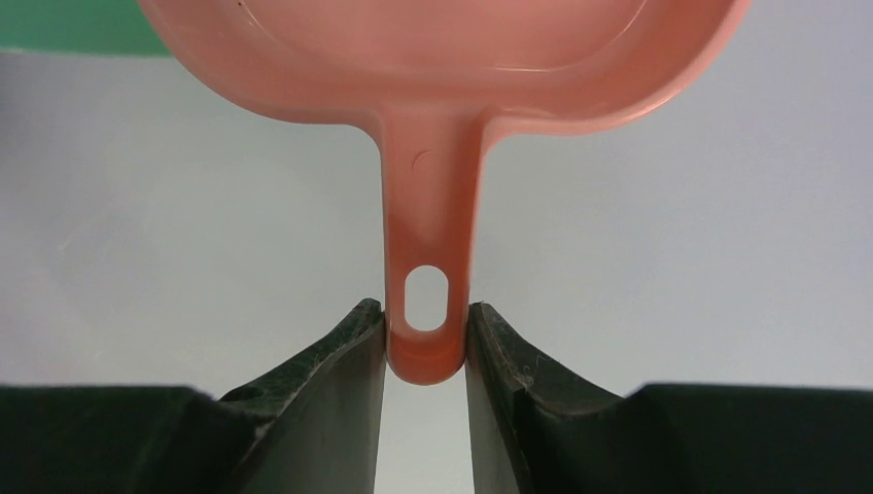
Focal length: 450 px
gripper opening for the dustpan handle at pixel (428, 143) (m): 0.024
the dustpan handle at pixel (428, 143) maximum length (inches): 3.1
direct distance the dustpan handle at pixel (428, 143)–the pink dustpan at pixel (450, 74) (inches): 0.9
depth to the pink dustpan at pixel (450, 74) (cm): 12.3
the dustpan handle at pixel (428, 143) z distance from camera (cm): 11.5
